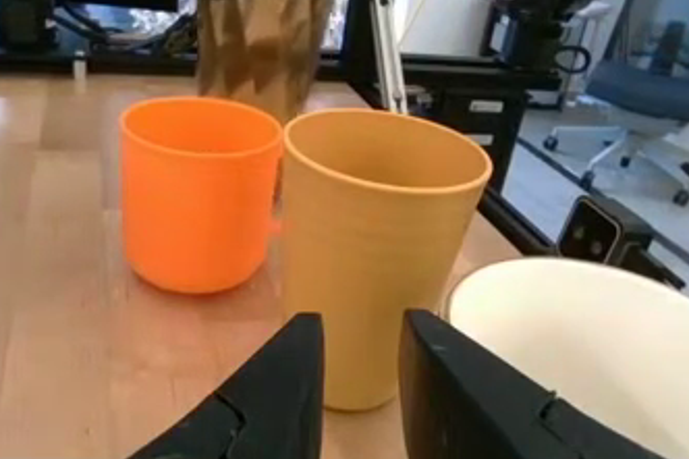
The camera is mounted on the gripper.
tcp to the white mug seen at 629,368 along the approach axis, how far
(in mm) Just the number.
54
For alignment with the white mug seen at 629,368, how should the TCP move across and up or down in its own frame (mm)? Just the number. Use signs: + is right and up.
[+75, -38]
